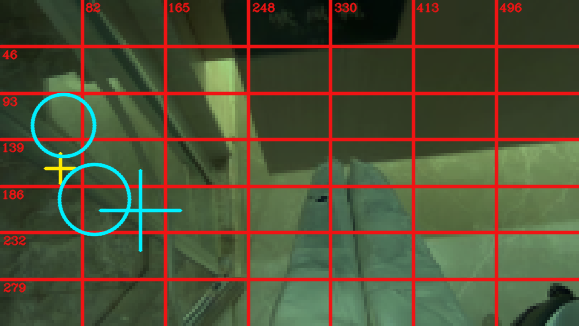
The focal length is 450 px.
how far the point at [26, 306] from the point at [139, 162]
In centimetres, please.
Measured point to point, the point at [26, 306] and the point at [139, 162] are 33.4 cm apart.
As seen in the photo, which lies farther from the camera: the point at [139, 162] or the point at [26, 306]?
Looking at the point at [139, 162] and the point at [26, 306], the one further back is the point at [26, 306].
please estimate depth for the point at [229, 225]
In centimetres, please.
The camera is separated from the point at [229, 225] by 55.2 cm.
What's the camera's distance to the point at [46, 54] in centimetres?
Along the camera's viewing axis, the point at [46, 54] is 22.7 cm out.
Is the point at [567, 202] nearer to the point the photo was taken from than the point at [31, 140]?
No
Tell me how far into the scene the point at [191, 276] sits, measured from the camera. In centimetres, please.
Looking through the camera, the point at [191, 276] is about 52.1 cm away.
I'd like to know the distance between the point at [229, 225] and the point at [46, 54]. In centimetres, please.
The real-world distance between the point at [229, 225] and the point at [46, 54] is approximately 35.3 cm.
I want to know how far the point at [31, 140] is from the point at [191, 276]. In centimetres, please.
In the real scene, the point at [31, 140] and the point at [191, 276] are separated by 35.3 cm, point to point.
